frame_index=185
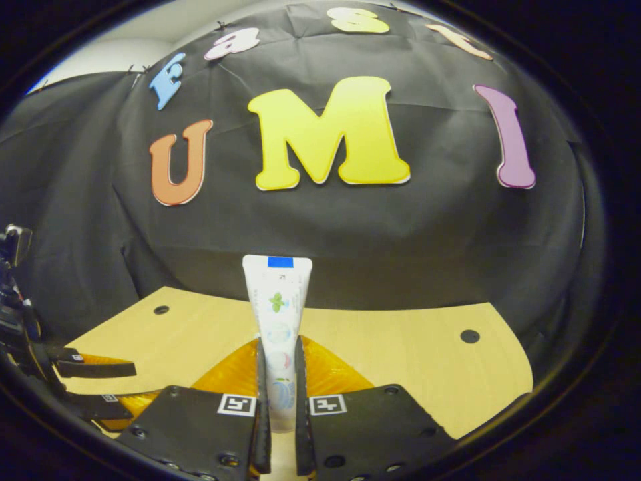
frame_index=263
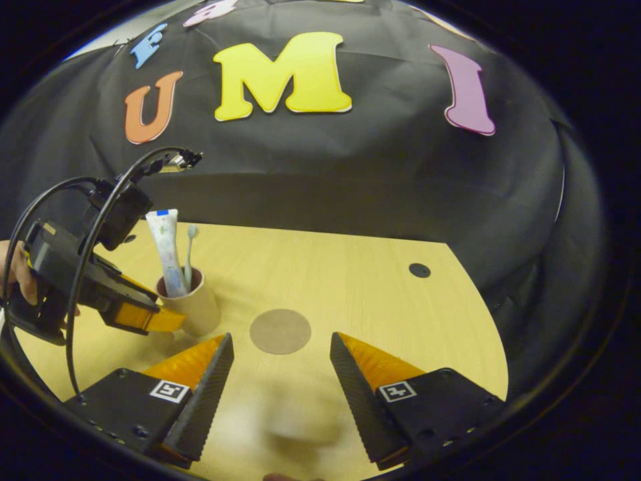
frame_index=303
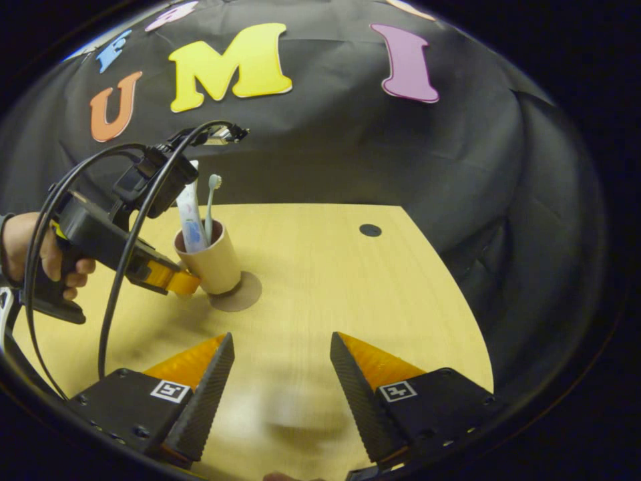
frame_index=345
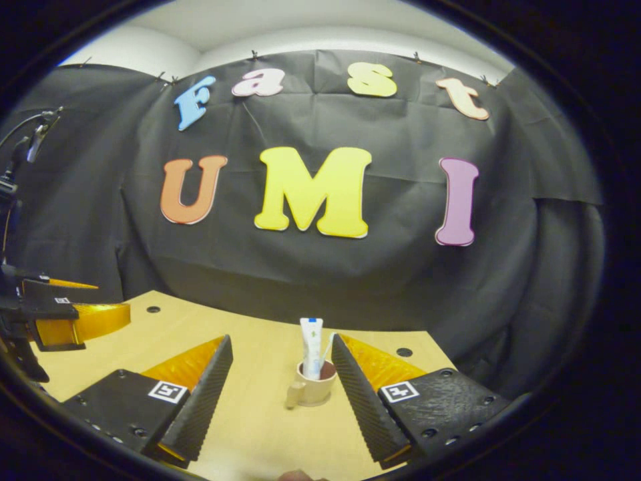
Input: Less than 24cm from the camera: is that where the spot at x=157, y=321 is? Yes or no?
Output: no
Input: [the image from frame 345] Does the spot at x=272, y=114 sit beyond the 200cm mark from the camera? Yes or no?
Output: no
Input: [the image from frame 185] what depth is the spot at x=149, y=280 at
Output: Estimated at 59.4cm.
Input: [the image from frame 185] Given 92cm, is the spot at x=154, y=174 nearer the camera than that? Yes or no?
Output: yes
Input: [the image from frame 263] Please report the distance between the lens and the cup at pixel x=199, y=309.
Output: 24.7cm or so.
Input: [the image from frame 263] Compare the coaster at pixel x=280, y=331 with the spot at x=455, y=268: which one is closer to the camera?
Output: The nearer one is the coaster at pixel x=280, y=331.
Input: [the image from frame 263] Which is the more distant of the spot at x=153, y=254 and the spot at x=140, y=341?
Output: That would be the spot at x=153, y=254.
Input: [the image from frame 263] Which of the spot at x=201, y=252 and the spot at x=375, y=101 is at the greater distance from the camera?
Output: The spot at x=201, y=252 is the more distant one.
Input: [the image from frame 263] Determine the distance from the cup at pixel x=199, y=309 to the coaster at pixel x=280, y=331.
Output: 12.8cm or so.
